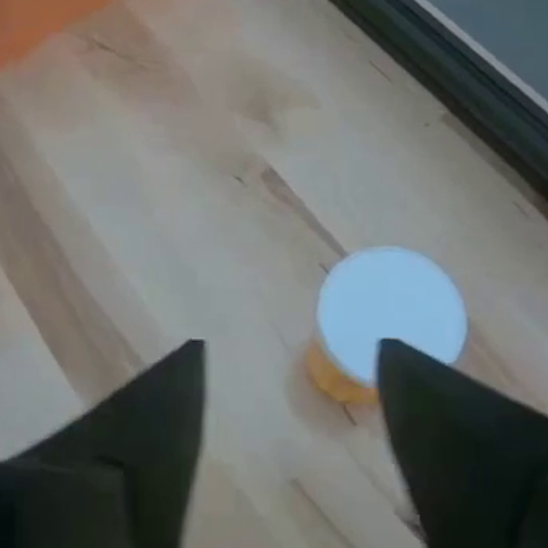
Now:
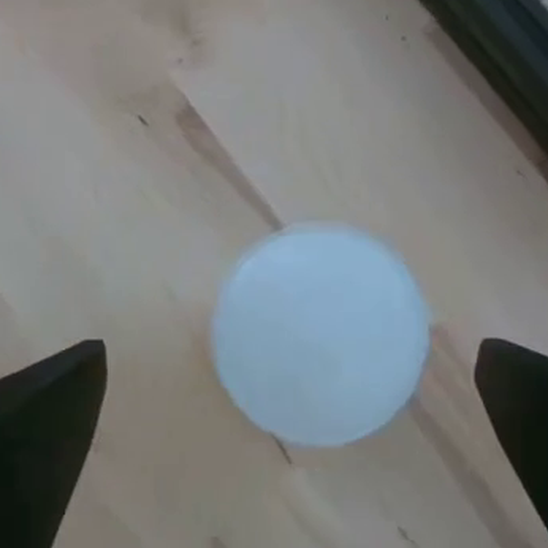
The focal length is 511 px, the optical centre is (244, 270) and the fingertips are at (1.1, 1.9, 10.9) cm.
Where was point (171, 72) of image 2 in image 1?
[257, 147]
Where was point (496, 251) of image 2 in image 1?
[511, 268]
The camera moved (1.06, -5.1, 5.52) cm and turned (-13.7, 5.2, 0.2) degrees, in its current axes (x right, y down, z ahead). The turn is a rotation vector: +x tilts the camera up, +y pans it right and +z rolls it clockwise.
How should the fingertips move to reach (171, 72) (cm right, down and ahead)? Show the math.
Same point in image 1: (257, 147)
Lens distortion: small
Corrected for the turn = (257, 147) rotated by (13.7, -5.2, -0.2) degrees = (209, 7)
Disparity in y = 7 - 72 = -65 px
Pixels from centre = 7 - 270 = -263 px
Depth = (focal length * move down - pixels from centre * move ahead) / disparity = (511 * (-5.1) - (-263) * 5.52) / (-65) = (-2606.1 - (-1451.76)) / (-65) = -1154.34 / (-65) = 17.8 cm
Right of the camera = (x - centre x) * depth / focal length = (171 - 244) * 17.8 / 511 = -2.5 cm
Down from the camera = (y - centre y) * depth / focal length = (72 - 270) * 17.8 / 511 = -6.9 cm
Offset = (right, down, depth) - fingertips = (-2.5, -6.9, 17.8) - (1.1, 1.9, 10.9) = (-3.6, -8.8, 6.9) cm
Between the fingers? no
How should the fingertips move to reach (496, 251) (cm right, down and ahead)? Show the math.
Same point in image 1: (511, 268)
Lens distortion: small
Corrected for the turn = (511, 268) rotated by (13.7, -5.2, -0.2) degrees = (461, 145)
Disparity in y = 145 - 251 = -106 px
Pixels from centre = 145 - 270 = -125 px
Depth = (focal length * move down - pixels from centre * move ahead) / disparity = (511 * (-5.1) - (-125) * 5.52) / (-106) = (-2606.1 - (-690)) / (-106) = -1916.1 / (-106) = 18.1 cm
Right of the camera = (x - centre x) * depth / focal length = (496 - 244) * 18.1 / 511 = 8.9 cm
Down from the camera = (y - centre y) * depth / focal length = (251 - 270) * 18.1 / 511 = -0.7 cm
Offset = (right, down, depth) - fingertips = (8.9, -0.7, 18.1) - (1.1, 1.9, 10.9) = (7.8, -2.6, 7.2) cm
Between the fingers? no
